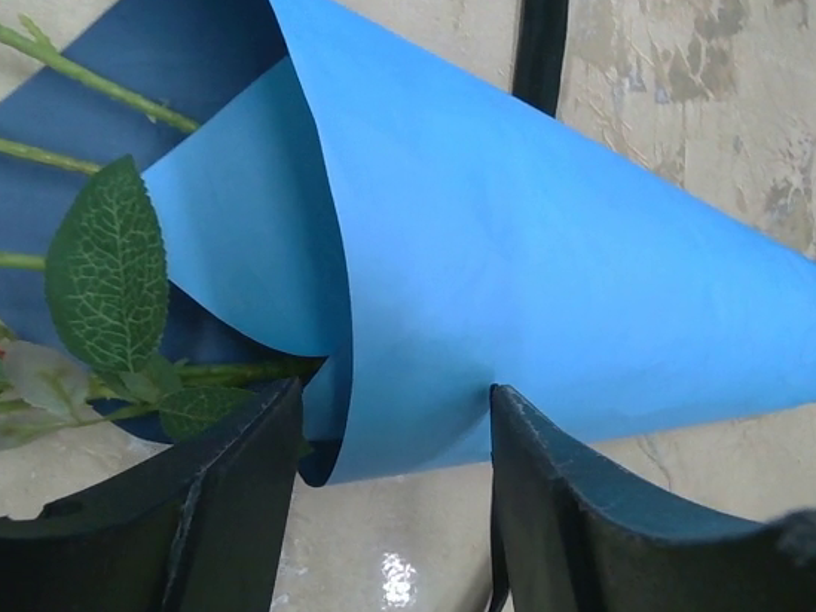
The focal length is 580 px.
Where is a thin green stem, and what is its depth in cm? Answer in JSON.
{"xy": [36, 46], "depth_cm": 19.8}
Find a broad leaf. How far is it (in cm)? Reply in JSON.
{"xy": [106, 269], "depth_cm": 13.7}
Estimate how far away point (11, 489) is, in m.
0.20
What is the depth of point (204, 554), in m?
0.08
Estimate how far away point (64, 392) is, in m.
0.16
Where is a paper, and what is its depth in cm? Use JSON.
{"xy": [376, 213], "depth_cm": 13.1}
